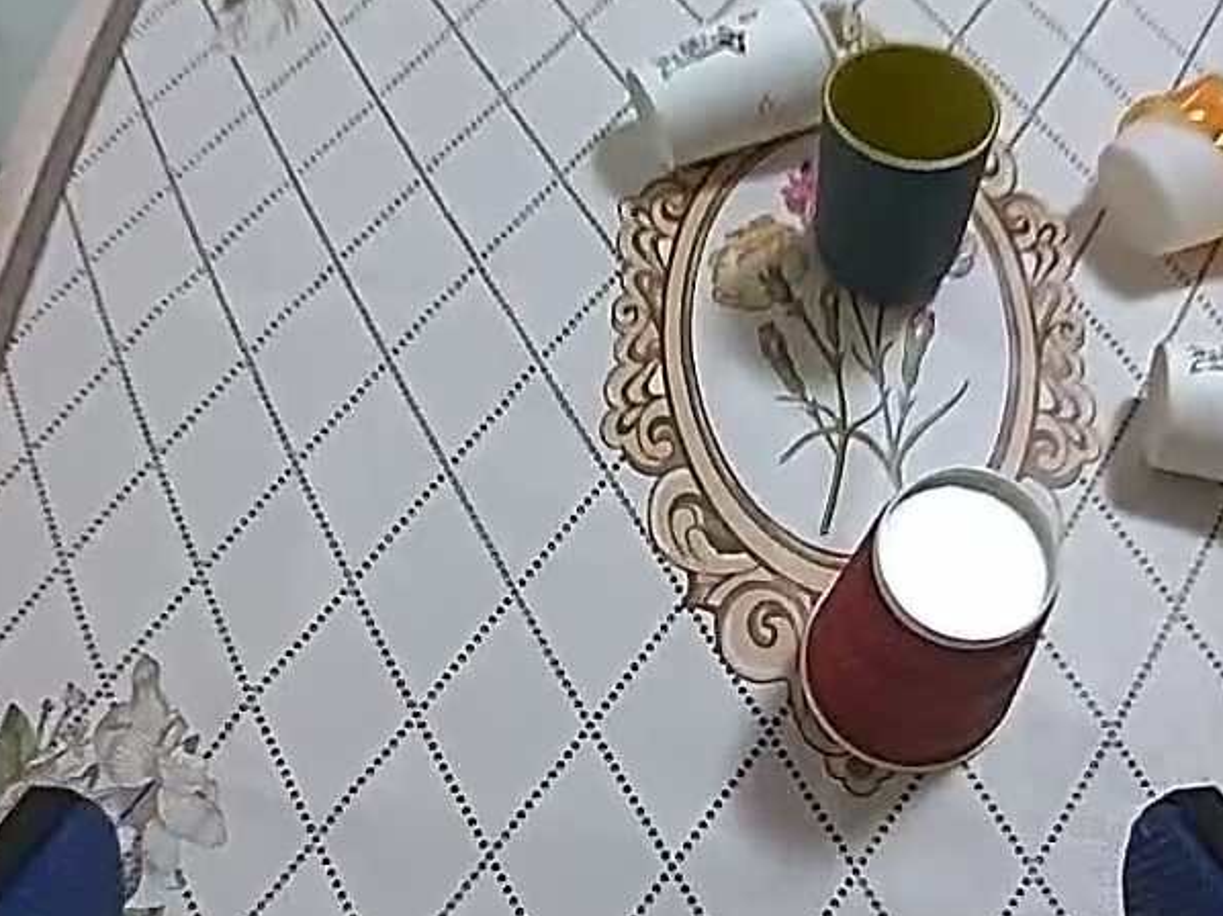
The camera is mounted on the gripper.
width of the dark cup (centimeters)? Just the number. 6.7
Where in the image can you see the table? (x=405, y=882)
